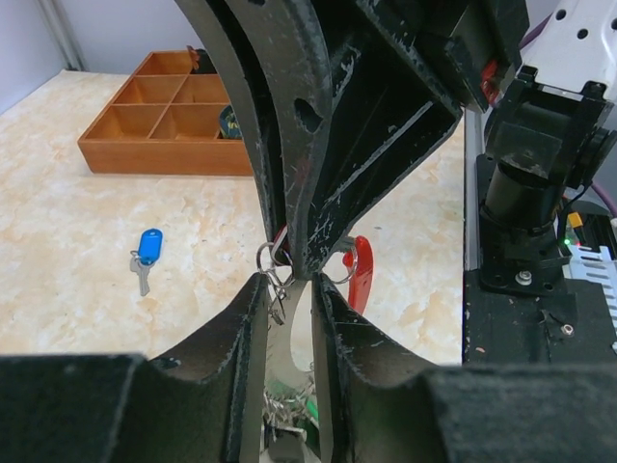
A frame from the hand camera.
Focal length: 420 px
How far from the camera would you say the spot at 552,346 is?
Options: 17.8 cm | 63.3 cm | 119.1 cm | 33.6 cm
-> 33.6 cm
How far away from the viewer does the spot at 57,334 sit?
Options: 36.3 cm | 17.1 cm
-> 36.3 cm
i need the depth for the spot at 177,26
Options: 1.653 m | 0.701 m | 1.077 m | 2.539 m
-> 0.701 m
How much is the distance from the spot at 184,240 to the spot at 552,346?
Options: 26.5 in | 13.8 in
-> 13.8 in
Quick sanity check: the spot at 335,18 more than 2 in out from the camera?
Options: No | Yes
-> Yes
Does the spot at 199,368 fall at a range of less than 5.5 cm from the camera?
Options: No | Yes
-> No
